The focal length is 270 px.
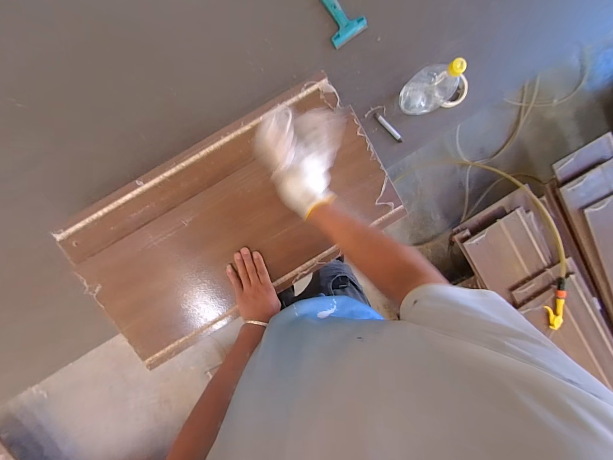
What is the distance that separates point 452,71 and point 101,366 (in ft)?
5.856

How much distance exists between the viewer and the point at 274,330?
46.9cm

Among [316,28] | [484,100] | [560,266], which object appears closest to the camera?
[316,28]

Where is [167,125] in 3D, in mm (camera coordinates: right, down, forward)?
(-360, -270, 688)

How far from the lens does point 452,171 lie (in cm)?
136.5

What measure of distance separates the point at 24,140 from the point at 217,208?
0.525 meters

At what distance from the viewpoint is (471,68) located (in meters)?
1.273

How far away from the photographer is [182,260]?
1.924 feet

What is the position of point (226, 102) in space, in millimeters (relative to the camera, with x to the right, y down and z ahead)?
(-212, -333, 699)

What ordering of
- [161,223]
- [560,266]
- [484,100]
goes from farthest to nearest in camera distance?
[484,100] → [560,266] → [161,223]

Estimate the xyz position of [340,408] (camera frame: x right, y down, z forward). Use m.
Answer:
(0.031, 0.165, 0.247)

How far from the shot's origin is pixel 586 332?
107.4 cm

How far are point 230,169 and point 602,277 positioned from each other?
1.488 meters

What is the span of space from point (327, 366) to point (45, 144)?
838 mm

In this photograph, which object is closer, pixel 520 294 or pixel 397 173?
pixel 520 294

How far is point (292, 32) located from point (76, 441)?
2024 millimetres

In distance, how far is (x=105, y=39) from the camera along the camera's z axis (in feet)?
2.002

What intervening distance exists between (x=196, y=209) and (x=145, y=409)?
136.9 cm

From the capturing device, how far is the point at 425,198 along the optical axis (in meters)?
1.357

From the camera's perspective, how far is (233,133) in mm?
591

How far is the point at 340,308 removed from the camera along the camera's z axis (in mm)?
562

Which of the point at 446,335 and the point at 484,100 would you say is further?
the point at 484,100

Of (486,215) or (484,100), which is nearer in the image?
(486,215)
